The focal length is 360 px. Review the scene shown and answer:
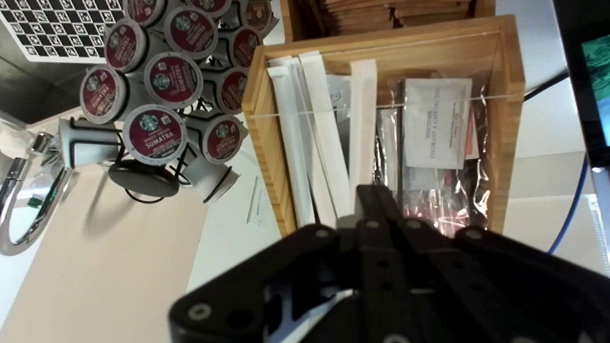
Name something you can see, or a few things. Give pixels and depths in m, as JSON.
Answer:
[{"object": "white straw", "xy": [364, 125], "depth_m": 0.169}]

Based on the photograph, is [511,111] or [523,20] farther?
[523,20]

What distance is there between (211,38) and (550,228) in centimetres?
73.7

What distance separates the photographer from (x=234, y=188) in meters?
0.779

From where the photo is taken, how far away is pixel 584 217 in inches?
28.57

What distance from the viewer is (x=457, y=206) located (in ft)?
0.893

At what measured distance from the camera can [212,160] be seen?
1.152ft

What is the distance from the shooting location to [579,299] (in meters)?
0.094

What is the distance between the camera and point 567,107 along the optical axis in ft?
2.209

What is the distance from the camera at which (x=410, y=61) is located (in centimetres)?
24.5

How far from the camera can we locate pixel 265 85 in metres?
0.261

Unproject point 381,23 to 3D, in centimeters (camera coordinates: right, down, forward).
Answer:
(7.2, -13.9, 33.8)

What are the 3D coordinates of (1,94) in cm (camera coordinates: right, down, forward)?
(-88.6, -22.4, 105.9)

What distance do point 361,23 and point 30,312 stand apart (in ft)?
3.160

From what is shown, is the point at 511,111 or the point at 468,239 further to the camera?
the point at 511,111

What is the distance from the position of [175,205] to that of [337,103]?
0.587 meters

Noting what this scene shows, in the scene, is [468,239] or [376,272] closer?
[376,272]

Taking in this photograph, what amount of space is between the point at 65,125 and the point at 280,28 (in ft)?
1.041
